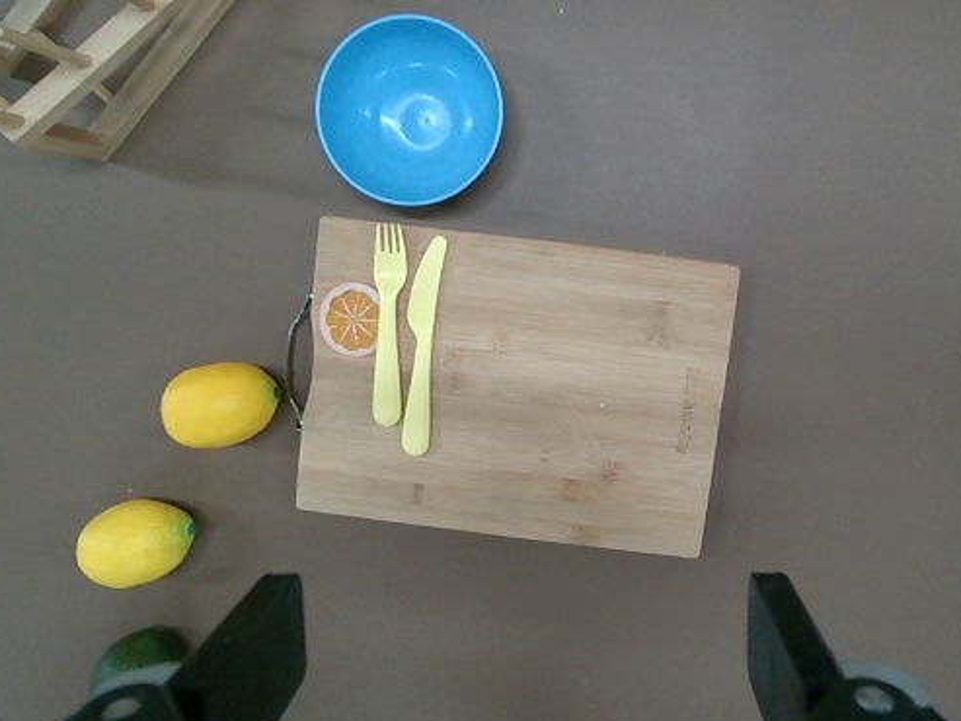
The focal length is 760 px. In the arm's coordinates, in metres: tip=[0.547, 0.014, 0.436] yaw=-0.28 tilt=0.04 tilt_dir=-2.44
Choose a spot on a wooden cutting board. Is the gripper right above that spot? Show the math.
Wooden cutting board: pixel (579, 355)
Spot straight below the gripper: (576, 316)
Gap right in the picture ≈ 0.002 m
Gap up in the picture ≈ -0.031 m
Picture right, in the arm's axes = (cos(yaw), sin(yaw)) = (cos(-0.28), sin(-0.28)) = (0.961, -0.276)
Picture up, in the arm's axes = (-sin(yaw), cos(yaw)) = (0.276, 0.961)
Move = gap right · picture right + gap up · picture up = 0.002 · (0.961, -0.276) + (-0.031) · (0.276, 0.961) = (-0.007, -0.030) m
New position = tip + move = (0.547, 0.014) + (-0.007, -0.030) = (0.540, -0.016) m
Length of the move = √((-0.007)² + (-0.030)²) = 0.031 m
Lined up (within 0.02 m)? 0.031 ≥ 0.02, so no
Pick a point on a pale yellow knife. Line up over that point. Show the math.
Pale yellow knife: pixel (416, 437)
Spot straight below the gripper: (576, 316)
Gap right in the picture ≈ -0.128 m
Gap up in the picture ≈ -0.094 m
Picture right, in the arm's axes = (cos(yaw), sin(yaw)) = (cos(-0.28), sin(-0.28)) = (0.961, -0.276)
Picture up, in the arm's axes = (-sin(yaw), cos(yaw)) = (0.276, 0.961)
Move = gap right · picture right + gap up · picture up = -0.128 · (0.961, -0.276) + (-0.094) · (0.276, 0.961) = (-0.149, -0.055) m
New position = tip + move = (0.547, 0.014) + (-0.149, -0.055) = (0.398, -0.041) m
Length of the move = √((-0.149)² + (-0.055)²) = 0.159 m
Lined up before the move (within 0.02 m)? 0.159 ≥ 0.02, so no
